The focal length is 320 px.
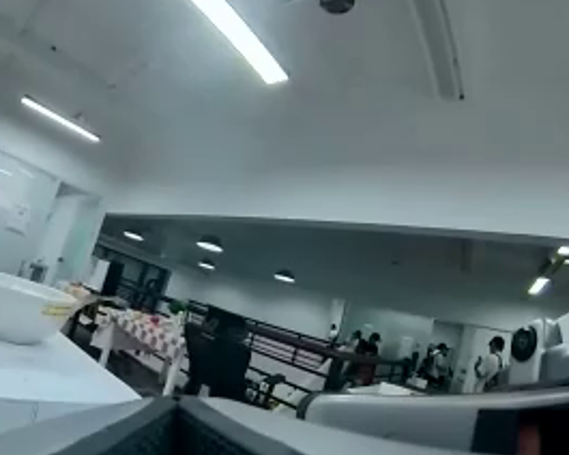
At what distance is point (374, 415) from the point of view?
0.345ft

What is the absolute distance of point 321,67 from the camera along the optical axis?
333.4 cm

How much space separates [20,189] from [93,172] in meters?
1.340

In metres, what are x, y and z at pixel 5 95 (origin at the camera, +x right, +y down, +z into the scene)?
(-4.161, -2.215, 3.619)

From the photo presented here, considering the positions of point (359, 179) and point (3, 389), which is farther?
point (359, 179)

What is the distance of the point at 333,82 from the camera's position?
3512mm

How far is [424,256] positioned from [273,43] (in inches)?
158.14

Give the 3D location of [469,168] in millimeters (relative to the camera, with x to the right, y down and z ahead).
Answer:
(1647, -514, 2889)

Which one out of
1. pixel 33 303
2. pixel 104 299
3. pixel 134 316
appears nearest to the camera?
pixel 33 303

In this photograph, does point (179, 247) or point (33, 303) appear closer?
point (33, 303)

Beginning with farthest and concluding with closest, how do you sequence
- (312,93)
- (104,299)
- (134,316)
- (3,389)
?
(312,93) > (104,299) > (134,316) > (3,389)

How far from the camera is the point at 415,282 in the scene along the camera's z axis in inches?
212.03

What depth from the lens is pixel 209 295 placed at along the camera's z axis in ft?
18.025

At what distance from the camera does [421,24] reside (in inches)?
94.42

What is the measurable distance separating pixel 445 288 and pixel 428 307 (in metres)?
0.419

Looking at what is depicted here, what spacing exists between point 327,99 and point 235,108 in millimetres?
1280

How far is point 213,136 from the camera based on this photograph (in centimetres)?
432.7

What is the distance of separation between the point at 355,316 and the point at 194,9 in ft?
17.037

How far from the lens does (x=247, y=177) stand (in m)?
3.880

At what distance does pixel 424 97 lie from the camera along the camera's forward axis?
3.214 m

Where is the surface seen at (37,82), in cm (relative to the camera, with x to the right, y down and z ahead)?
(-371.9, -243.7, 389.9)

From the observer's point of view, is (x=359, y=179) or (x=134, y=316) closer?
(x=134, y=316)

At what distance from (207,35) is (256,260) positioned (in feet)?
11.405
